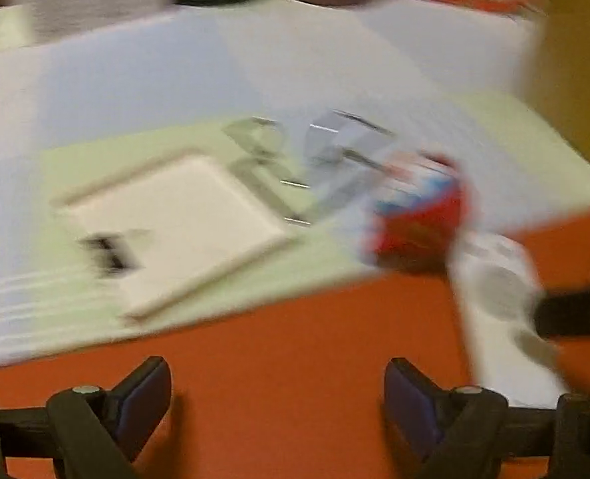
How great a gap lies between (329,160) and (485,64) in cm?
23.0

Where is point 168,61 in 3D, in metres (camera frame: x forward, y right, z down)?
(0.356, -0.096, -0.136)

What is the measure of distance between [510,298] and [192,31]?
33.5 cm

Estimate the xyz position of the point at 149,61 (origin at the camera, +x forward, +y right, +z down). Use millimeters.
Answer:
(355, -111, -137)

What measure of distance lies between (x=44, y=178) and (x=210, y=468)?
184 mm

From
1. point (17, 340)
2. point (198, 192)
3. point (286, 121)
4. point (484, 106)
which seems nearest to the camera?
point (17, 340)

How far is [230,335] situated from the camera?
0.20 meters

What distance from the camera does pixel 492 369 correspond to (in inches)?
7.32

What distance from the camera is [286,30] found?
16.31 inches

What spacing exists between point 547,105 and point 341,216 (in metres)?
0.22

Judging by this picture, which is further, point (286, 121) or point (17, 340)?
point (286, 121)

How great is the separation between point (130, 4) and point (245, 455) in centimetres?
39.2

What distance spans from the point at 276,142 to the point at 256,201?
0.06 meters

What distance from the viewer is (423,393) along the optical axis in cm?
11.6

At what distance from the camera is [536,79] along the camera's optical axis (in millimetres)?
352

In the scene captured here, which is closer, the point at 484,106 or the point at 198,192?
the point at 198,192

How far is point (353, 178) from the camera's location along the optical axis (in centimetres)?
27.6

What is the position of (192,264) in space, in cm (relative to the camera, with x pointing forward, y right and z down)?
(22.0, -4.6, 1.1)

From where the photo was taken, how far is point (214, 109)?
1.026 feet

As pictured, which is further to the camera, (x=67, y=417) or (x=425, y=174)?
(x=425, y=174)

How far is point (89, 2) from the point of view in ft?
1.22

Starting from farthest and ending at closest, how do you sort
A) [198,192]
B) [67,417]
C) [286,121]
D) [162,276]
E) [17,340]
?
[286,121]
[198,192]
[162,276]
[17,340]
[67,417]

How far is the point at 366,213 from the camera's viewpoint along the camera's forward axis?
0.840 feet
